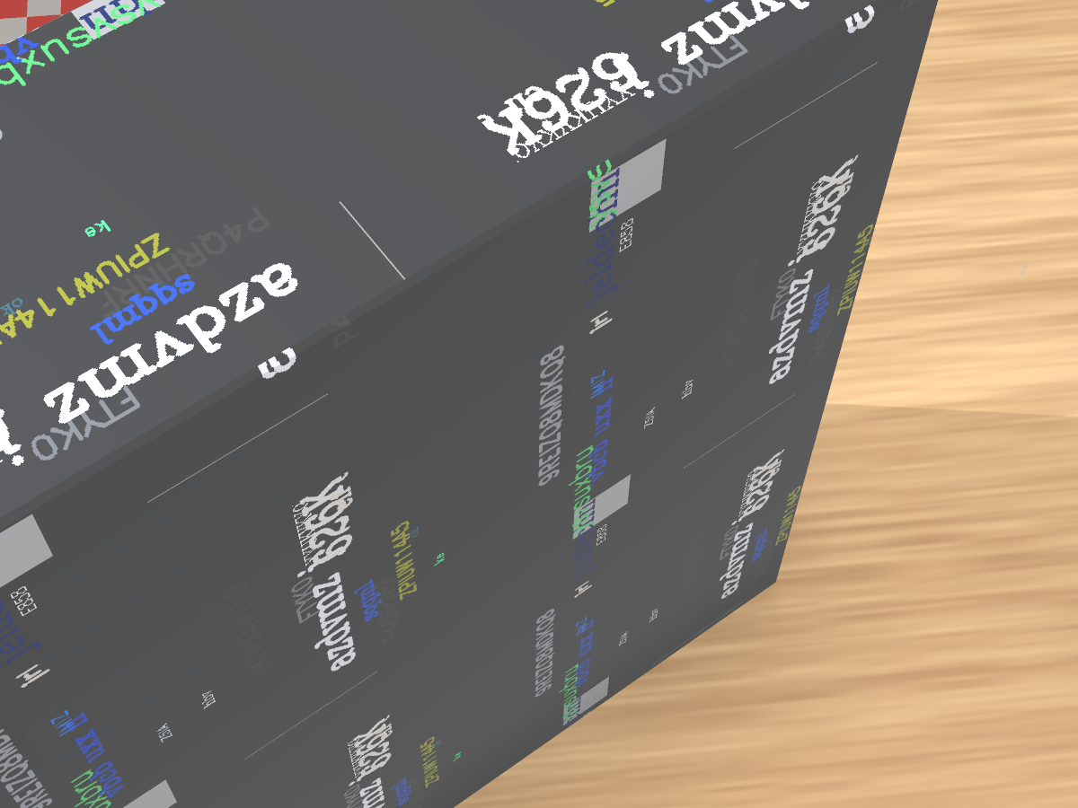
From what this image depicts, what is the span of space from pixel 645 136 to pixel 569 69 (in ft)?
0.046

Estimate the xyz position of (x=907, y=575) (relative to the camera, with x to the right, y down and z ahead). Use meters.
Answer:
(0.080, 0.037, 0.404)

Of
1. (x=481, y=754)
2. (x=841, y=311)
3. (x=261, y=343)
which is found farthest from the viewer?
(x=481, y=754)

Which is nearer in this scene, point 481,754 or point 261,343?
point 261,343

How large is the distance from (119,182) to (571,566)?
0.123m

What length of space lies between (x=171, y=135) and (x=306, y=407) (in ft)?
0.122

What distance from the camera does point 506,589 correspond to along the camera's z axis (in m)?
0.305

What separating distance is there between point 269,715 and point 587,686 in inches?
4.07

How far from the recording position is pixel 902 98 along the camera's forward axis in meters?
0.261

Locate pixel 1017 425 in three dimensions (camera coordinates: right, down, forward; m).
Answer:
(0.108, 0.005, 0.423)

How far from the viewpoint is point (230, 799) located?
0.975ft

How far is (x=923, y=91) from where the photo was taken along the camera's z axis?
0.472m

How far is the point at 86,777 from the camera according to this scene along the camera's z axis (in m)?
0.258

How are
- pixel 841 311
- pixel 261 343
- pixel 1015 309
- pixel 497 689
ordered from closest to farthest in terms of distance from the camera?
pixel 261 343 < pixel 841 311 < pixel 497 689 < pixel 1015 309

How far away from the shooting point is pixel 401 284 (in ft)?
0.703

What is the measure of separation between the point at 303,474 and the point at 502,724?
136 mm

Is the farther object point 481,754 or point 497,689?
point 481,754

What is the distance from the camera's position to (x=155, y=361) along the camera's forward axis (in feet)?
0.685

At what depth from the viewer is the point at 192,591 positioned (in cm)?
23.7

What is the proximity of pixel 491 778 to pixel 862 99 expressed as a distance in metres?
0.180

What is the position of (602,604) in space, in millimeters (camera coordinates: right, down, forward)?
(12, 37, 341)

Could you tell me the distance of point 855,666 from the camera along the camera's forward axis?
0.394 m
